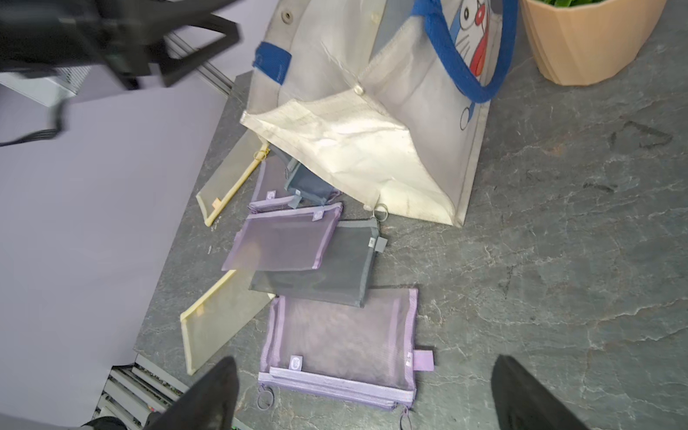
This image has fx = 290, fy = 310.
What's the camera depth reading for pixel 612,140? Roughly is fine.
30 cm

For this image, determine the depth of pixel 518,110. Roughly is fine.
37 cm

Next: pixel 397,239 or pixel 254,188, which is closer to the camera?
Pixel 397,239

